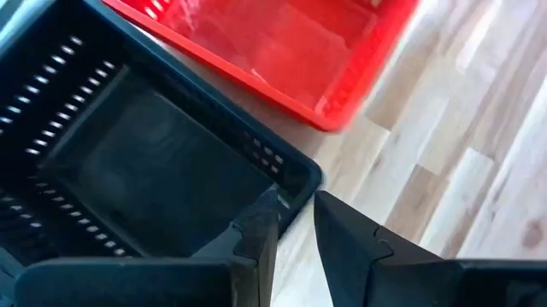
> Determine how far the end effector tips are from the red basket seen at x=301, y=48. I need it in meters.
0.12 meters
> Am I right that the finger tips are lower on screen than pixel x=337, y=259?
no
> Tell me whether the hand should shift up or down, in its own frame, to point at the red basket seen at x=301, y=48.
up
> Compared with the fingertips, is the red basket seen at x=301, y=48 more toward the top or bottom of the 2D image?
top
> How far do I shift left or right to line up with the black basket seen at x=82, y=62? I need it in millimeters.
left 122 millimeters
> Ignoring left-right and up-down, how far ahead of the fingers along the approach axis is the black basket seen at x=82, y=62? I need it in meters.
0.07 meters
